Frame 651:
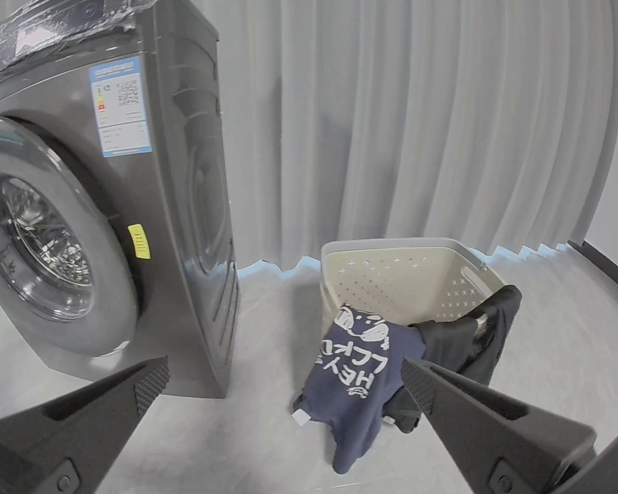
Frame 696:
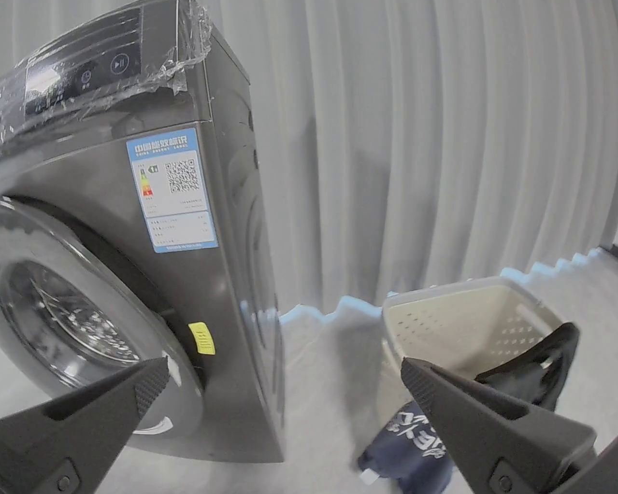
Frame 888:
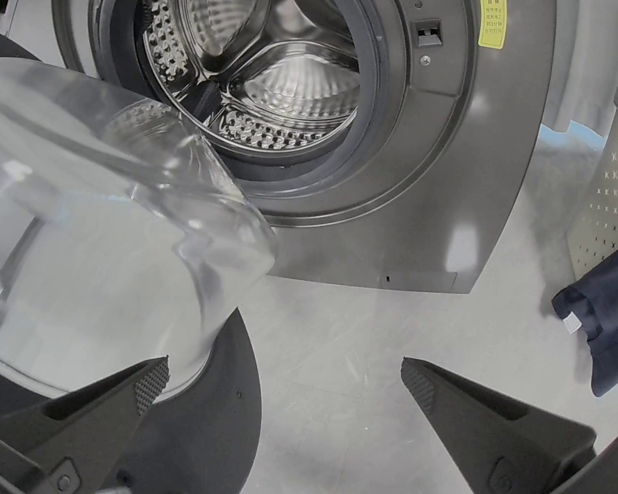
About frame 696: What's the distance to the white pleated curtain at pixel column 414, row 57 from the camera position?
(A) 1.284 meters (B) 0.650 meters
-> B
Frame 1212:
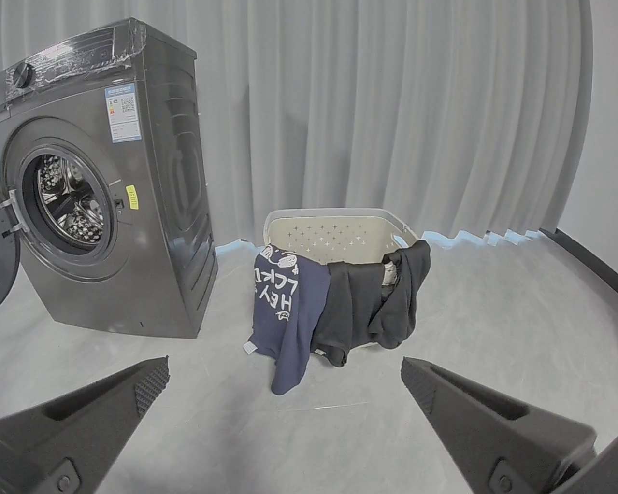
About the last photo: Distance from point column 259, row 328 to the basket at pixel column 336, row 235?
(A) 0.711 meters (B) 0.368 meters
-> B
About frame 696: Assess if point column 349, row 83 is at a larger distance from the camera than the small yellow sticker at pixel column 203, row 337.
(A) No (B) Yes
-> B
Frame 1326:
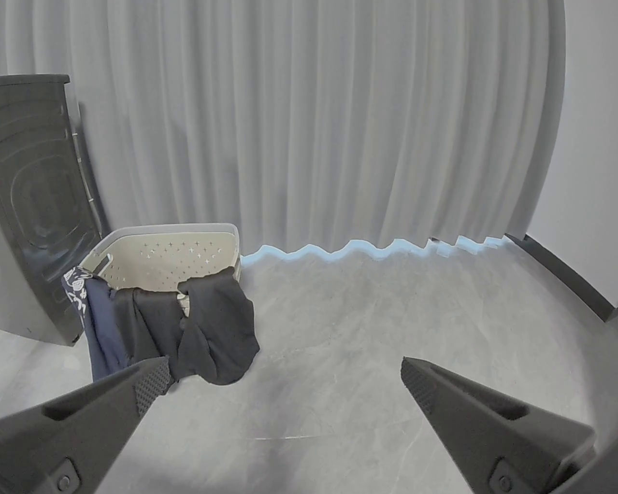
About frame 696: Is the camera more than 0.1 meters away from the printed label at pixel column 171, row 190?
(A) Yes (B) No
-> A
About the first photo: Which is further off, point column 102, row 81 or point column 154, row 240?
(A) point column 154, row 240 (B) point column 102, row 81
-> A
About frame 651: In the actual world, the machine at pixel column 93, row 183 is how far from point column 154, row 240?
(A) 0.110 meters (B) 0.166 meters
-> A
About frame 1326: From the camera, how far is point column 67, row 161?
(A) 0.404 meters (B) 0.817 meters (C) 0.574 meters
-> C
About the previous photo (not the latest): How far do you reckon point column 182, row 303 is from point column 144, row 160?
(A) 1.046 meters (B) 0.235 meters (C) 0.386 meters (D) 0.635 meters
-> C
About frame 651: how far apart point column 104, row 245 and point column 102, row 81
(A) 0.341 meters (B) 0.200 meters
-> B
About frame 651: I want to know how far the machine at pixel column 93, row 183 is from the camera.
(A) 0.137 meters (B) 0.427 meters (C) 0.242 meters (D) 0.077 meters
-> C
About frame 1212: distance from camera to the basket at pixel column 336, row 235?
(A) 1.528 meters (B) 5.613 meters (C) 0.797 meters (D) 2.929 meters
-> C
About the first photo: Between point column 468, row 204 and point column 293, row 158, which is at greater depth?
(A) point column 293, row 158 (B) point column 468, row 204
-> B
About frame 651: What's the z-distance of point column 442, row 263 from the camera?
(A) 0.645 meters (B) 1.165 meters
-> A
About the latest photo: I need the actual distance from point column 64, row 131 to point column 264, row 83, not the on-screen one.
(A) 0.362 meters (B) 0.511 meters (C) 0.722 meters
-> C
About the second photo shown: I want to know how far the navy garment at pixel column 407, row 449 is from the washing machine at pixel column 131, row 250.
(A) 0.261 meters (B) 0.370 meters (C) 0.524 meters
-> C
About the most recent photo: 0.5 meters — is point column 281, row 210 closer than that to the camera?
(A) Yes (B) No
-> B
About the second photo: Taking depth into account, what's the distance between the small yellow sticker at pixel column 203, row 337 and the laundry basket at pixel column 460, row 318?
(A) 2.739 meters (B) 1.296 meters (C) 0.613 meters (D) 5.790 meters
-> C
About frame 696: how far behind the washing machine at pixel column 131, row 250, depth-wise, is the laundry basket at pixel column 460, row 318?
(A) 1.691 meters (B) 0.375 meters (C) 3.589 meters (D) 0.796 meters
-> B
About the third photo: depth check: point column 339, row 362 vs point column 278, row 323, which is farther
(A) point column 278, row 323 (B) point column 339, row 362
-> A
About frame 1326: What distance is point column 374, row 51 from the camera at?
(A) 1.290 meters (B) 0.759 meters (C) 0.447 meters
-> B
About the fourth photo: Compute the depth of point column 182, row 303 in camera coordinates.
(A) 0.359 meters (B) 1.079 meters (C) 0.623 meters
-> C
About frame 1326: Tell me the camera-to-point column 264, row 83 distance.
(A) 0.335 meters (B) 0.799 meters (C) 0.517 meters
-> B
